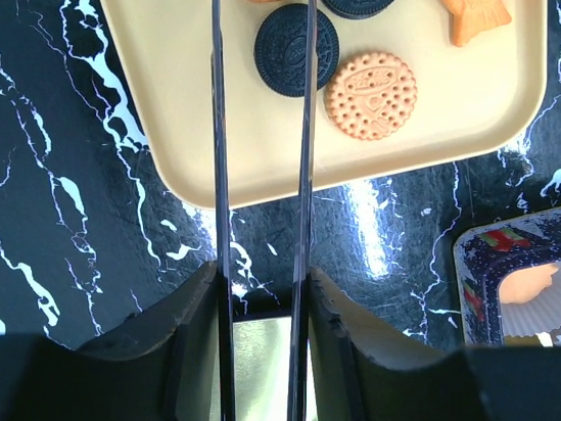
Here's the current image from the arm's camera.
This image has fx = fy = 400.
Prompt: Between the yellow tray at x=177, y=104 and the surface at x=128, y=303, what's closest to the camera?
Response: yellow tray at x=177, y=104

Prompt: Between the surface at x=497, y=331 and the surface at x=170, y=277, what's closest to the camera?
Response: surface at x=497, y=331

Prompt: Between the surface at x=398, y=276 and the surface at x=73, y=121, what's closest to the camera?
Response: surface at x=73, y=121

Prompt: Between the surface at x=326, y=286 and the surface at x=419, y=278, what's closest to the camera?
Response: surface at x=326, y=286

Prompt: Report the point-to-point distance between the yellow tray at x=177, y=104 and the surface at x=73, y=121. [cm] Leave out the unit.
Response: 6.6

